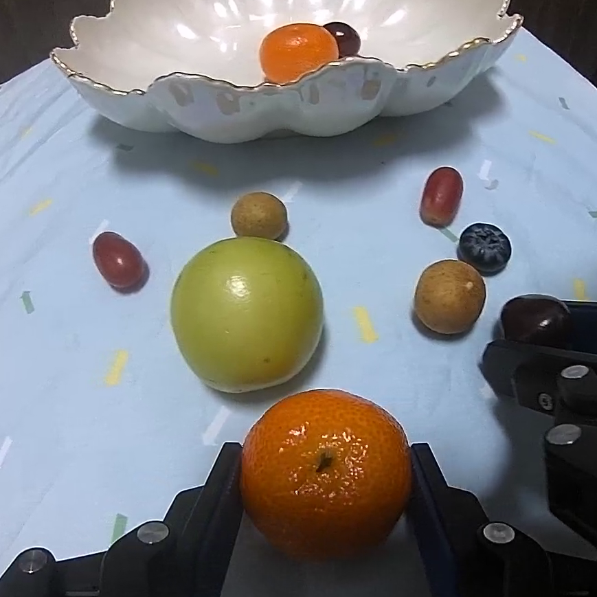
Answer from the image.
The breadth of the green apple is about 0.045 m.
The distance from the camera to the white scalloped bowl is 0.247 m.
The actual distance between the light blue patterned cloth near <22, 405> and the white scalloped bowl near <171, 58> is close to 0.263 m.
